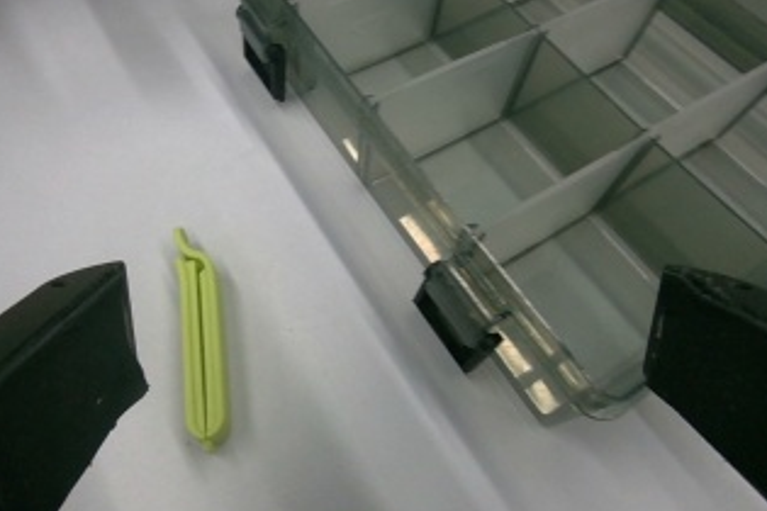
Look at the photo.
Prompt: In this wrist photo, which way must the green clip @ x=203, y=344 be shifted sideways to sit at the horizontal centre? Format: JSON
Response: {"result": "right"}

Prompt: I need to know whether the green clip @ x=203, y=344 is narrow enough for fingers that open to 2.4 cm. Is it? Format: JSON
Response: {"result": true}

